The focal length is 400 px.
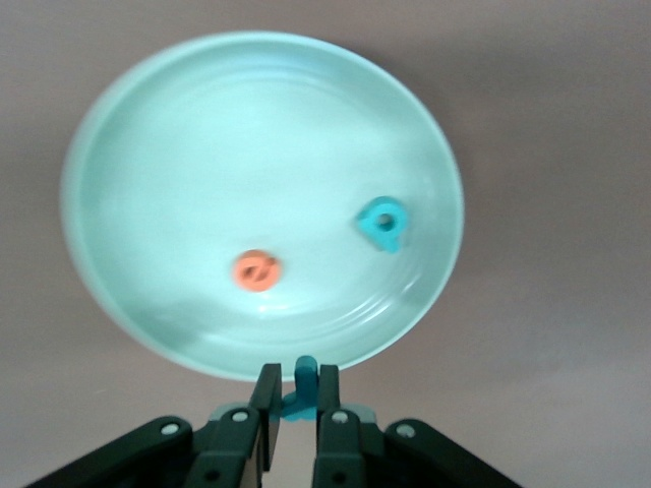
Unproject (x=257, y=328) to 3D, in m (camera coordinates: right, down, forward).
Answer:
(-0.046, 0.054, 0.256)

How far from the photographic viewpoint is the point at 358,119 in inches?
7.78

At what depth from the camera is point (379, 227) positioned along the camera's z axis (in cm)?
22.6

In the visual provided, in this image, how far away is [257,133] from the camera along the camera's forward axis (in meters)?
0.20

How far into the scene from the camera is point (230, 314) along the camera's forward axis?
0.25 metres

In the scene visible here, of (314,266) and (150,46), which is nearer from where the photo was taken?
(150,46)

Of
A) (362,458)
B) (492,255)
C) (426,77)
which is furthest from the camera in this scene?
(492,255)

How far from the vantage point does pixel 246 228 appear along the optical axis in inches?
8.81

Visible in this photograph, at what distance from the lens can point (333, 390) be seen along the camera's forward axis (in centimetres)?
13.7

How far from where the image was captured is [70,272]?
23.3 centimetres

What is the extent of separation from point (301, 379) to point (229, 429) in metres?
0.04

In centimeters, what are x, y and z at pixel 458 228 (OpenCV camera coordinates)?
(6.9, -0.9, 21.0)

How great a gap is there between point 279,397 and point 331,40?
0.524ft

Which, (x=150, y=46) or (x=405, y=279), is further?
(x=405, y=279)

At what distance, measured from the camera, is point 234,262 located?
23.4 cm

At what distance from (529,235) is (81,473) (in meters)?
0.25

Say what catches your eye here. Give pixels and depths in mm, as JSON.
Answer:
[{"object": "plate", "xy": [204, 153], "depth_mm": 200}]

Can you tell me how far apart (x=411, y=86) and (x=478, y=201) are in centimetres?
7.9
